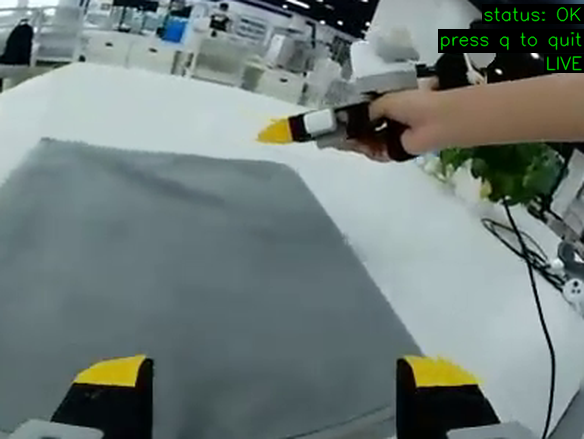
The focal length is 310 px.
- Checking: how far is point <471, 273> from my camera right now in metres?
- I'd say 0.409 meters.
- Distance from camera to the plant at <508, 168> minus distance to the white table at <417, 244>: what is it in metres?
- 0.248 meters behind.
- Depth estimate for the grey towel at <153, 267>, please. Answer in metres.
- Close to 0.216 meters.
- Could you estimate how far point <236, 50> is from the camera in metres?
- Close to 2.443 meters.
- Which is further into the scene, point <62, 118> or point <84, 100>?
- It's point <84, 100>.
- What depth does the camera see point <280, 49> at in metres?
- Maybe 3.326 meters.
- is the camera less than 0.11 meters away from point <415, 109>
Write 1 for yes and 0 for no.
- 0
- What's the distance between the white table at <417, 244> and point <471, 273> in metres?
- Around 0.103 meters.
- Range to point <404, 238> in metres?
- Looks like 0.422 meters.
